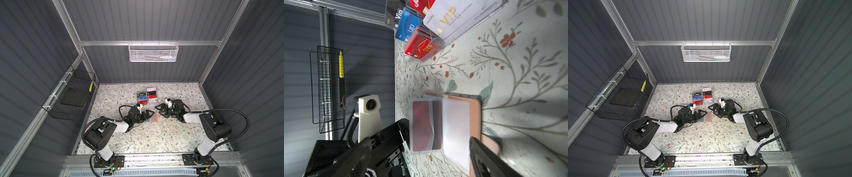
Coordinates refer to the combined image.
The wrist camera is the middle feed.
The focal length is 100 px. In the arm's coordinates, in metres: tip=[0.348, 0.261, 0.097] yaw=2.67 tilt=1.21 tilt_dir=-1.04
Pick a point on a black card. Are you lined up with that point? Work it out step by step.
Black card: pixel (436, 122)
Going straight down, the gripper lands at: (475, 129)
Gap right in the picture ≈ -0.078 m
Gap up in the picture ≈ -0.010 m, after correcting for the viewing angle (in raw pixels, the point is above the landing spot)
Picture right, in the arm's axes = (cos(yaw), sin(yaw)) = (cos(2.67), sin(2.67)) = (-0.891, 0.454)
Picture up, in the arm's axes = (-sin(yaw), cos(yaw)) = (-0.454, -0.891)
Move = gap right · picture right + gap up · picture up = -0.078 · (-0.891, 0.454) + (-0.010) · (-0.454, -0.891) = (0.074, -0.027) m
New position = tip + move = (0.348, 0.261) + (0.074, -0.027) = (0.422, 0.234) m
Length of the move = √(0.074² + (-0.027)²) = 0.079 m
Lined up (within 0.02 m)? 0.079 ≥ 0.02, so no
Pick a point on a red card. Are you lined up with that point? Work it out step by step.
Red card: pixel (421, 127)
Going straight down, the gripper lands at: (475, 129)
Gap right in the picture ≈ -0.085 m
Gap up in the picture ≈ -0.016 m, after correcting for the viewing angle (in raw pixels, the point is above the landing spot)
Picture right, in the arm's axes = (cos(yaw), sin(yaw)) = (cos(2.67), sin(2.67)) = (-0.891, 0.454)
Picture up, in the arm's axes = (-sin(yaw), cos(yaw)) = (-0.454, -0.891)
Move = gap right · picture right + gap up · picture up = -0.085 · (-0.891, 0.454) + (-0.016) · (-0.454, -0.891) = (0.083, -0.024) m
New position = tip + move = (0.348, 0.261) + (0.083, -0.024) = (0.431, 0.237) m
Length of the move = √(0.083² + (-0.024)²) = 0.086 m
Lined up (within 0.02 m)? 0.086 ≥ 0.02, so no
